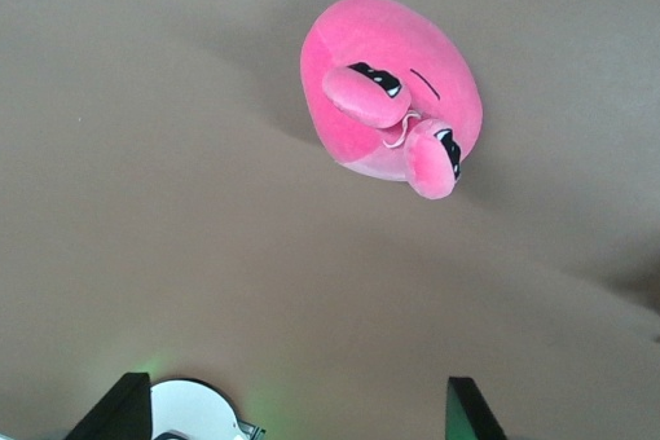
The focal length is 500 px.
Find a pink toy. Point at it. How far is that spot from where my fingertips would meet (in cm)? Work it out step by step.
Where the fingertips would meet: pixel (299, 407), depth ≈ 16.4 cm
Pink toy: pixel (395, 105), depth ≈ 34.2 cm
Ahead = object depth − fingertip depth = 34.2 − 16.4 = 17.8 cm
Right of the fingertips ≈ 5.4 cm
Down from the fingertips ≈ -13.9 cm
Total distance = √(ahead² + right² + down²) = √(17.8² + 5.4² + (-13.9)²) = 23.2 cm
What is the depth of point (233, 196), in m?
0.58
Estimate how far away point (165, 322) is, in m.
0.65
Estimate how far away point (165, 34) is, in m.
0.52
